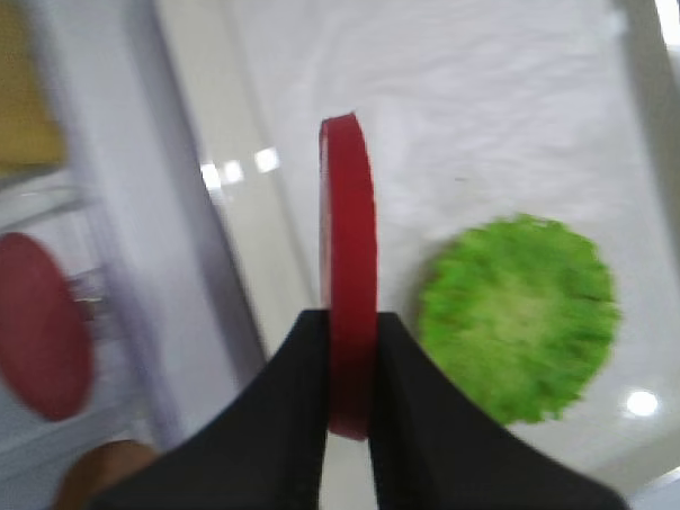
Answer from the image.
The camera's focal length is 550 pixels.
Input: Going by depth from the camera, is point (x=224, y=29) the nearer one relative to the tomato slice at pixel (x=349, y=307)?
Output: no
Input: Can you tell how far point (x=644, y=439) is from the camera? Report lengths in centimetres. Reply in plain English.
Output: Along the camera's viewing axis, point (x=644, y=439) is 33.5 cm out.
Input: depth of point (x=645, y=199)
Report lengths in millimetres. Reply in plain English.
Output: The distance between the lens and point (x=645, y=199) is 317 mm.
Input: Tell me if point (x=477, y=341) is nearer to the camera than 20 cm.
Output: no
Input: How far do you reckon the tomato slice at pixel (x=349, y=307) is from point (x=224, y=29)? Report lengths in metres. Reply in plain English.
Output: From the tomato slice at pixel (x=349, y=307) to point (x=224, y=29) it is 0.227 m.
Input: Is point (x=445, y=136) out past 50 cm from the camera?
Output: no
